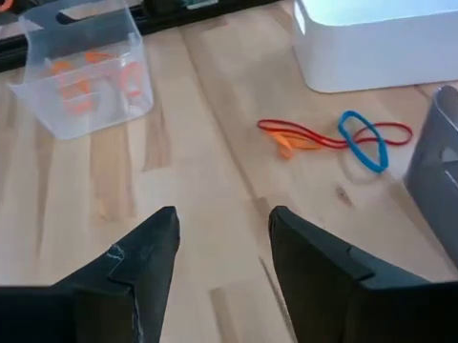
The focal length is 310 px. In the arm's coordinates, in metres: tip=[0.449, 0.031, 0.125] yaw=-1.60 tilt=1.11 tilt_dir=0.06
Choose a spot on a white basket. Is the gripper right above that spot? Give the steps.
White basket: pixel (391, 43)
Going straight down, the gripper lands at: (248, 329)
Error right in the picture: about 0.160 m
Error up in the picture: about 0.223 m
Picture right, in the arm's axes = (cos(yaw), sin(yaw)) = (cos(-1.60), sin(-1.60)) = (-0.029, -1.000)
Picture up, in the arm's axes = (-sin(yaw), cos(yaw)) = (1.000, -0.029)
Move = error right * picture right + error up * picture up = 0.160 * (-0.029, -1.000) + 0.223 * (1.000, -0.029) = (0.218, -0.166) m
Goal = tip + move = (0.449, 0.031) + (0.218, -0.166) = (0.667, -0.135) m
Length of the move = sqrt(0.218^2 + (-0.166)^2) = 0.274 m
Lined up (within 0.02 m)? 0.274 >= 0.02, so no
